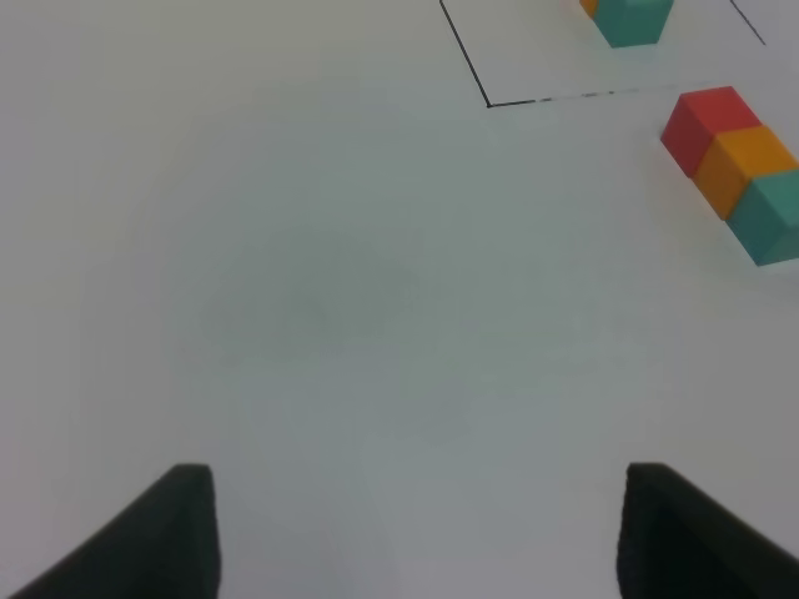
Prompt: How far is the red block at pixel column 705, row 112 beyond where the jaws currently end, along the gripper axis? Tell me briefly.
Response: It's 385mm.

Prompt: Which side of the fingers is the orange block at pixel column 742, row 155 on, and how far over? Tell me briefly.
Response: 199mm right.

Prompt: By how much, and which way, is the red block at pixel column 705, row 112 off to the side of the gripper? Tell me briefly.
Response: 187mm right to line up with the red block at pixel column 705, row 112.

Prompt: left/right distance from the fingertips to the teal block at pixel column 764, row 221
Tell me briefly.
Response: My estimate is 205mm right.

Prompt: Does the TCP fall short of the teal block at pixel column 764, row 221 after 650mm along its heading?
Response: No.

